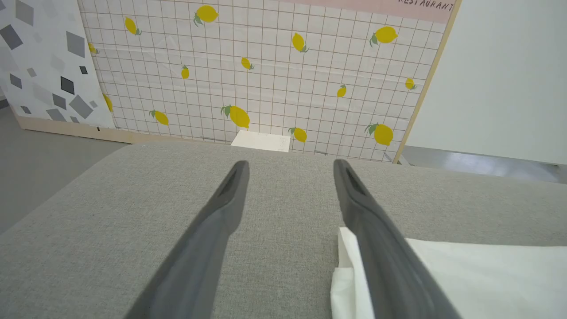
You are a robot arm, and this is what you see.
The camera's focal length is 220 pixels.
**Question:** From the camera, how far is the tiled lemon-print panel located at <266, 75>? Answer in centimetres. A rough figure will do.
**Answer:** about 80 centimetres

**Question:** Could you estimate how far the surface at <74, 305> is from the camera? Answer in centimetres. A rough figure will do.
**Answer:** about 17 centimetres

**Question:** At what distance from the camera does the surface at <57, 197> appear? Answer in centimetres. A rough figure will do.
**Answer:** about 27 centimetres

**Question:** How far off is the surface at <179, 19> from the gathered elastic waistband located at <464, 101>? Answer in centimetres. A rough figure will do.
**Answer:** not in this picture

